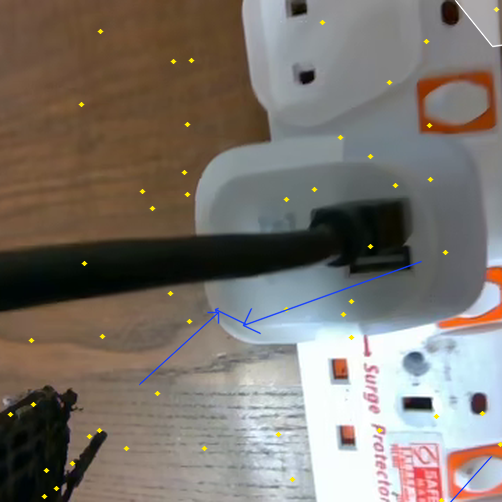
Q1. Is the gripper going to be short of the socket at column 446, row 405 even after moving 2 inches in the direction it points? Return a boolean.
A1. false

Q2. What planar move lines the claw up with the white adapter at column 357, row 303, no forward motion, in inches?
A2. 0.7 inches right / 0.7 inches up

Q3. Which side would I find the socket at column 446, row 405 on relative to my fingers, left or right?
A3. right

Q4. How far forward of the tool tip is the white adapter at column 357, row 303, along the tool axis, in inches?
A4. about 0.6 inches

